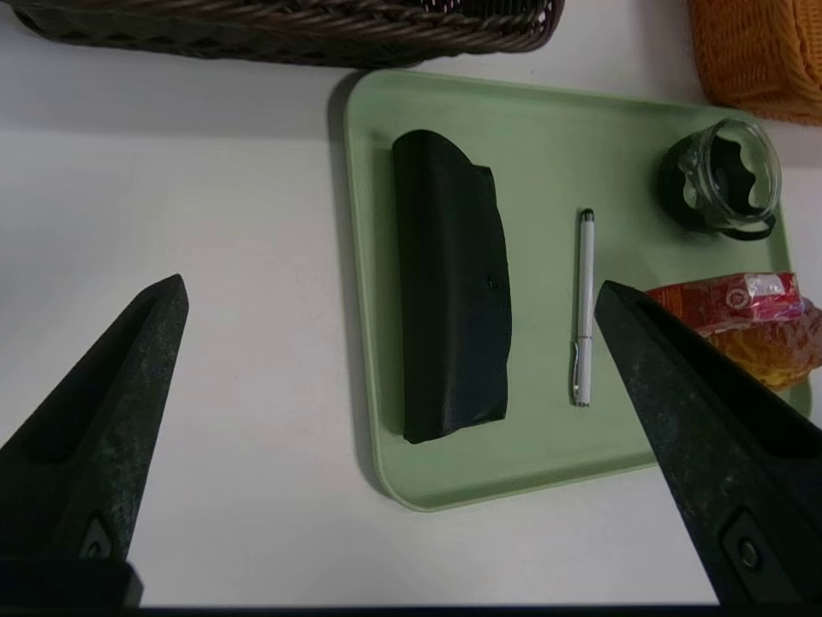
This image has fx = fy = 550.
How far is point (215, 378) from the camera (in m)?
0.30
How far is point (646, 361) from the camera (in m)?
0.10
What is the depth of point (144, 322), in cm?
10.3
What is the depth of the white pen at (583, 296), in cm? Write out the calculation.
Real size ≈ 13.7 cm
Opposite edges: (580, 405), (587, 209)
Apparent size = √((587 - 580)² + (405 - 209)²) = 196 px
Distance from the camera = focal length · real size / apparent size = 550 · 13.7 / 196 = 38.4 cm
